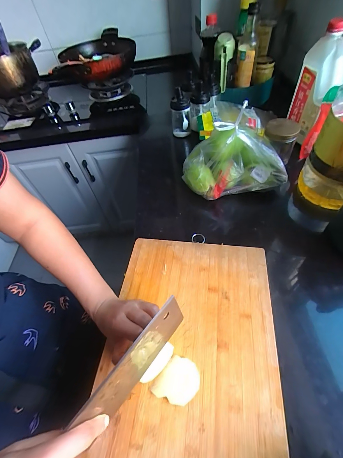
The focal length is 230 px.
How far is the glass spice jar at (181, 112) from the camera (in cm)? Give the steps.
Edges: (179, 86), (181, 138)
Real size ≈ 16.5 cm
Size in pixels = √((181 − 179)² + (138 − 86)²) = 52 px
Distance = focal length × real size ÷ size in pixels = 230 × 16.5 ÷ 52 = 73.0 cm
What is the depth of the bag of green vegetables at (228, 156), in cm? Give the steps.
Edges: (182, 171), (287, 172)
Real size ≈ 24.7 cm
Size in pixels = √((287 − 182)² + (172 − 171)²) = 105 px
Distance = focal length × real size ÷ size in pixels = 230 × 24.7 ÷ 105 = 54.1 cm
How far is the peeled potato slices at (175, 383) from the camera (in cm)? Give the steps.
Edges: (188, 359), (158, 398)
Real size ≈ 7.3 cm
Size in pixels = √((188 − 158)² + (398 − 359)²) = 49 px
Distance = focal length × real size ÷ size in pixels = 230 × 7.3 ÷ 49 = 34.3 cm
